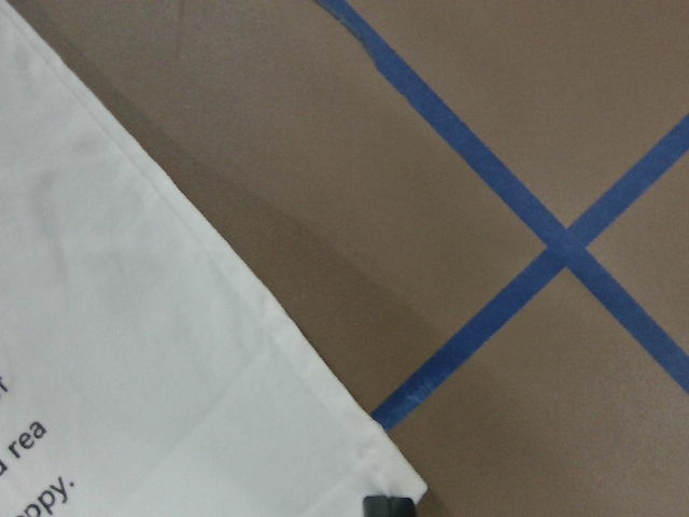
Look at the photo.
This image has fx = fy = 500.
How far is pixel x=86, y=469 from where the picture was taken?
Approx. 19.3 centimeters.

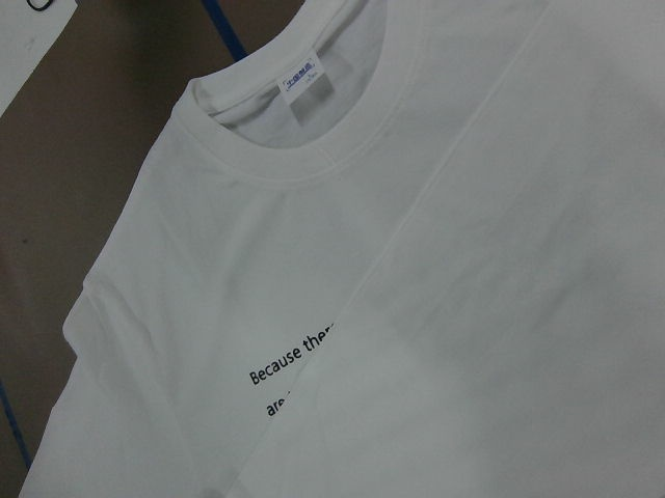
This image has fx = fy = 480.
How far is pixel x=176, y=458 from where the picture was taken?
Approx. 36.0 centimeters.

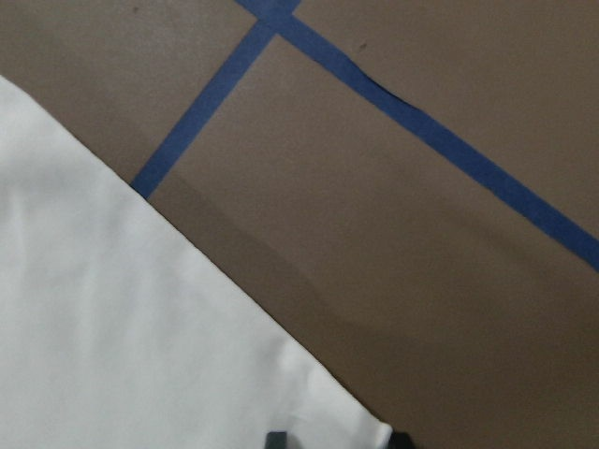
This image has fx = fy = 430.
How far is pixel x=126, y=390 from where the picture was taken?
Approx. 16.9 centimeters.

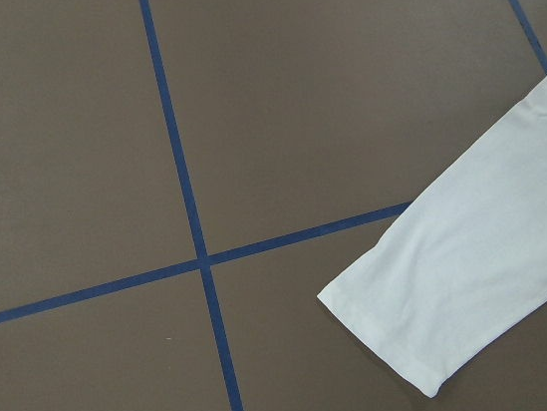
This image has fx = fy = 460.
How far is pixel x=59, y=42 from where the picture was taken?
Approx. 51.7 centimeters.

